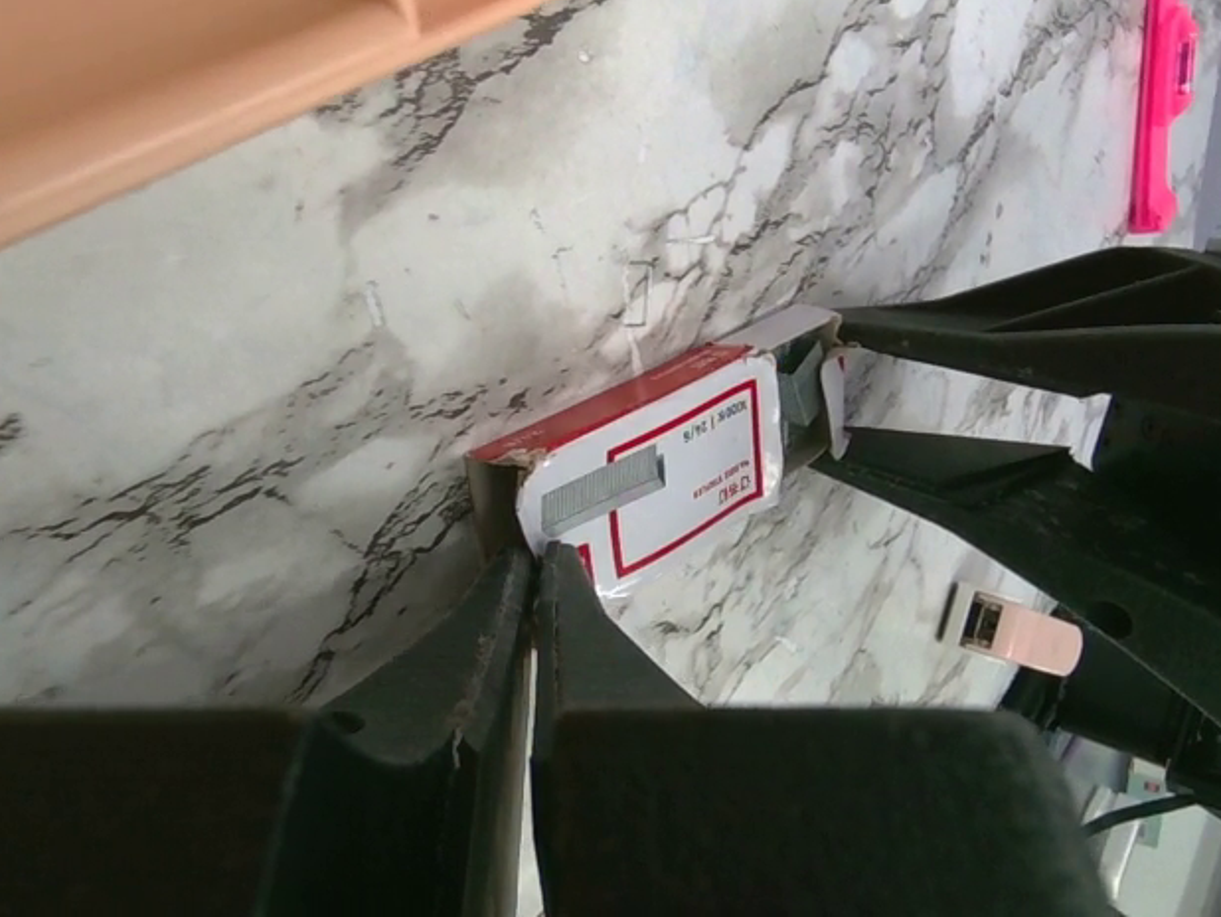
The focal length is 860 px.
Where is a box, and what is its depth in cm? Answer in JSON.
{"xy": [631, 477], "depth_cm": 15.7}
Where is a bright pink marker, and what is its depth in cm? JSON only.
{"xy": [1172, 32], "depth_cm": 38.9}
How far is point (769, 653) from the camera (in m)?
0.24
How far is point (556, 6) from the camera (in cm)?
13.9
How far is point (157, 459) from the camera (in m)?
0.11
